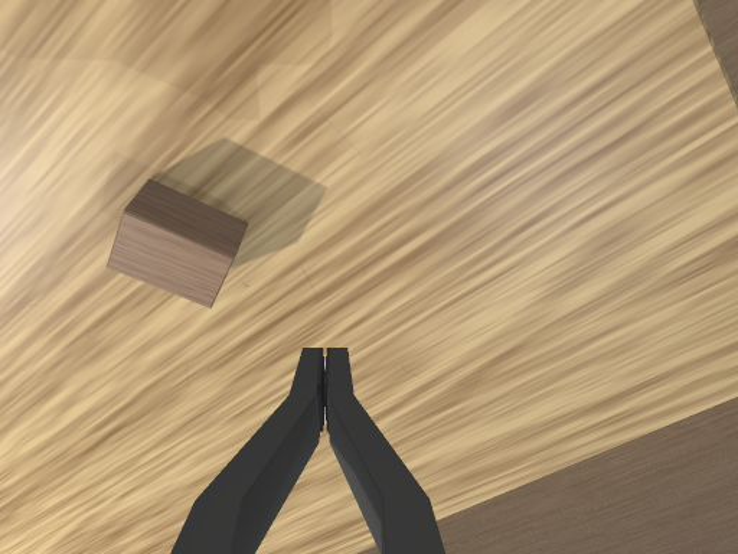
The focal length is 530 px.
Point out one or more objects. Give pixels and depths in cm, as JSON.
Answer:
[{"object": "block", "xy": [176, 243], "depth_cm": 23.1}]

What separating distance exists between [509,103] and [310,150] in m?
0.090

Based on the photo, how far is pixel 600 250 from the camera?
10.60 inches

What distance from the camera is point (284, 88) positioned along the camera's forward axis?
0.224 m

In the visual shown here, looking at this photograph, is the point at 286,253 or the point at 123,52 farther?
the point at 286,253

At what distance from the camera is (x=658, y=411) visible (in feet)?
1.115

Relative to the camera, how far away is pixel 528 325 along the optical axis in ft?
0.980

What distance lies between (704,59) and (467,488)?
30.8 cm

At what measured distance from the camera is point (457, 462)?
0.373 meters

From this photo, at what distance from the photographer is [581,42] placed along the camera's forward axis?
212 millimetres

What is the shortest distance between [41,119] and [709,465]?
2293 millimetres

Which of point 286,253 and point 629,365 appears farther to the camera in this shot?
point 629,365

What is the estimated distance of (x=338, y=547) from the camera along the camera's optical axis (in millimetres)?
442

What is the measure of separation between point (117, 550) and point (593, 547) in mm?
2331

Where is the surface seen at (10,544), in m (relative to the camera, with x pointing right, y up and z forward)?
(-0.303, -0.226, 0.445)

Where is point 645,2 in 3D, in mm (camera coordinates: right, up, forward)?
(107, 106, 204)

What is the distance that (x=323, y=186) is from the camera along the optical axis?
250 mm

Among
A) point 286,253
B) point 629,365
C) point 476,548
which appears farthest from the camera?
point 476,548
